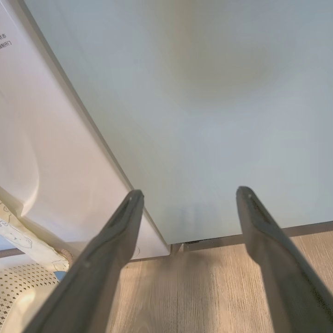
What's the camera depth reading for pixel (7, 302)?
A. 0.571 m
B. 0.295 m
A

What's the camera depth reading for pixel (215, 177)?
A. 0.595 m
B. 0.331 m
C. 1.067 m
B

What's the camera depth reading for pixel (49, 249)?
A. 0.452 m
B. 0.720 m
A

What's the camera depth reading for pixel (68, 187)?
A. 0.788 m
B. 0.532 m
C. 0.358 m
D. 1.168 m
C

